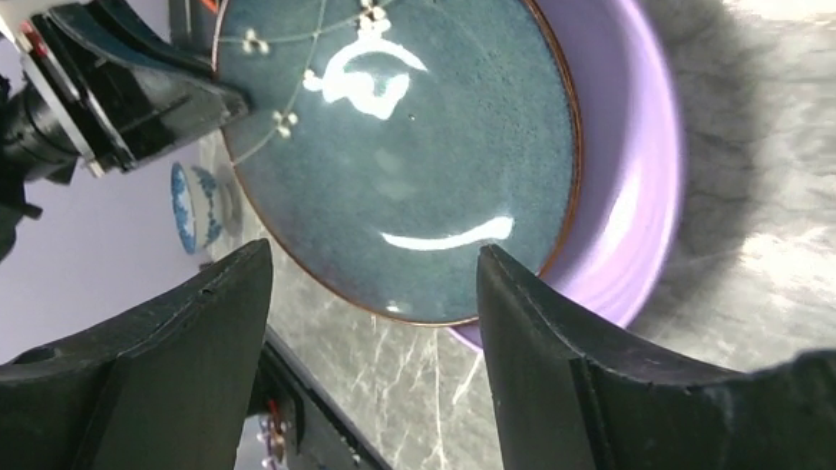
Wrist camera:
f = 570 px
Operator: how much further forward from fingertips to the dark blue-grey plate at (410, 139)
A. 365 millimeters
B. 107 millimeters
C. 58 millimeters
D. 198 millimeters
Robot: B
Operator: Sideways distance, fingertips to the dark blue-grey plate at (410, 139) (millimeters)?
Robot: right: 14 millimeters
